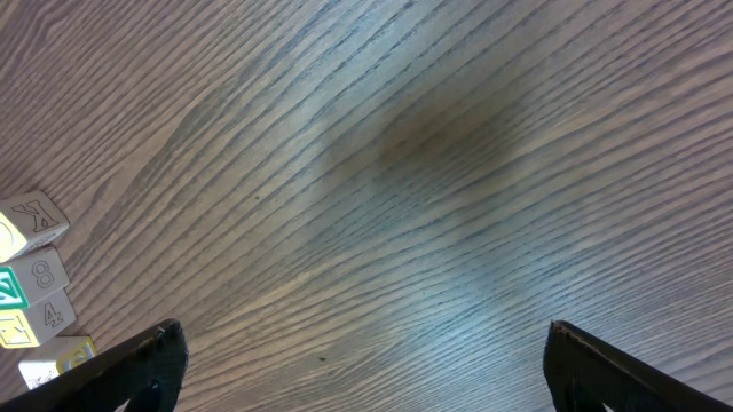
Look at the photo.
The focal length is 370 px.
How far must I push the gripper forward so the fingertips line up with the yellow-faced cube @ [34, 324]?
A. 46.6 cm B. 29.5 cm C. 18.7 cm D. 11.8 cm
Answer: D
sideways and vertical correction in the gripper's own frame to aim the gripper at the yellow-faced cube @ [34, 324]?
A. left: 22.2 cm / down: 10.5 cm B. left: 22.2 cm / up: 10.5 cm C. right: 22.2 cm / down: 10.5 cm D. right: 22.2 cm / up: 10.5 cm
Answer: A
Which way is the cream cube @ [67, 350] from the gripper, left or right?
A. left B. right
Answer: A
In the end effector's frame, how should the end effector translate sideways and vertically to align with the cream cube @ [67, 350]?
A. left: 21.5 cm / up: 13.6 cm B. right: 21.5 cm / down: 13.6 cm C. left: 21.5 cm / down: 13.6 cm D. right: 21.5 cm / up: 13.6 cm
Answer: C
